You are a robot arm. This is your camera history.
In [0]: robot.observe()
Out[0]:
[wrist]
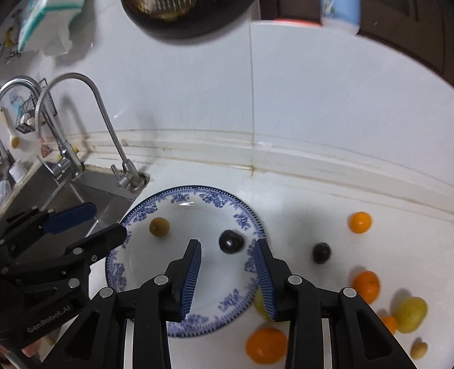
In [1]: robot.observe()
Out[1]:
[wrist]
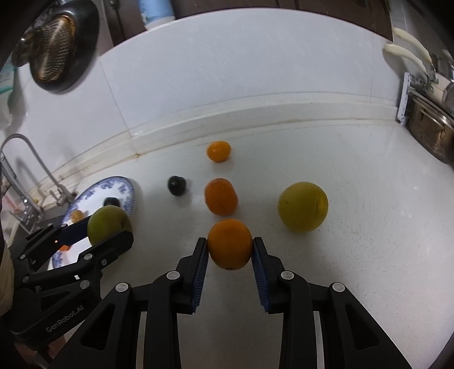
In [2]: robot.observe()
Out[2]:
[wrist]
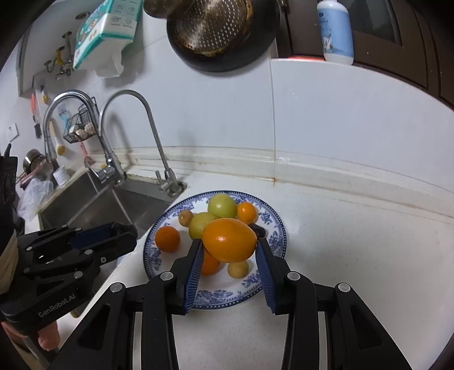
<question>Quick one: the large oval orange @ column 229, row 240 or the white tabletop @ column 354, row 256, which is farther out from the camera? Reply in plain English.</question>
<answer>The white tabletop lies farther out.</answer>
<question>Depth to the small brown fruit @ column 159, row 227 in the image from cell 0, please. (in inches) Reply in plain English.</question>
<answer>Roughly 9.1 in.</answer>
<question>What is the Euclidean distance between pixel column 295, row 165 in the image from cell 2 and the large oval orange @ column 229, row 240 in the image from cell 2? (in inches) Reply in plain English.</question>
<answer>The distance is about 10.7 in.</answer>
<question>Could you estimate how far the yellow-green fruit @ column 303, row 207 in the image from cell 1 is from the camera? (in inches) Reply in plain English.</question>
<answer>It's roughly 5.4 in from the lens.</answer>
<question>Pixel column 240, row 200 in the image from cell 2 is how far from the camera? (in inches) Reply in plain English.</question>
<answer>Around 12.4 in.</answer>
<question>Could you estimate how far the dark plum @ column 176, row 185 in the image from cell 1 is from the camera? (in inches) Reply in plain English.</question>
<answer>Around 8.6 in.</answer>
